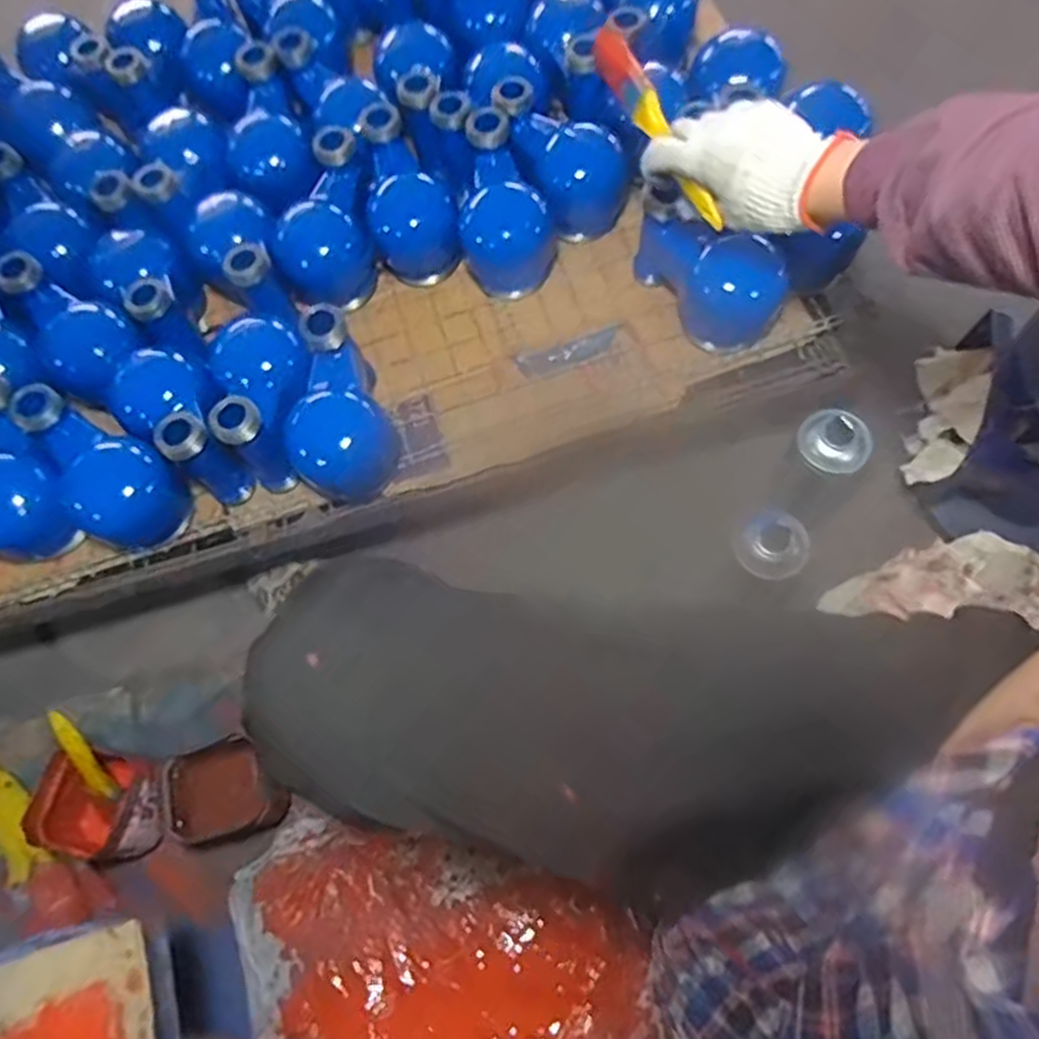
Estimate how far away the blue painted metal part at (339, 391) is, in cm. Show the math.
Edges: (302, 313), (381, 493)
Real size across the view ≈ 18.1 cm
Size in pixels = sqrt((381 - 302)^2 + (493 - 313)^2) = 197 px
Focal length ≈ 740 px
Distance = focal length * real size / size in pixels = 740 * 18.1 / 197 = 68.0 cm
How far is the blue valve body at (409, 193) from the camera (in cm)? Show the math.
Edges: (367, 106), (440, 281)
Real size across the view ≈ 19.6 cm
Size in pixels = sqrt((440 - 367)^2 + (281 - 106)^2) = 190 px
Distance = focal length * real size / size in pixels = 740 * 19.6 / 190 = 76.3 cm
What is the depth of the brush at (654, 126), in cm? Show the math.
Edges: (600, 28), (720, 232)
Real size across the view ≈ 18.2 cm
Size in pixels = sqrt((720 - 600)^2 + (232 - 28)^2) = 237 px
Distance = focal length * real size / size in pixels = 740 * 18.2 / 237 = 56.8 cm
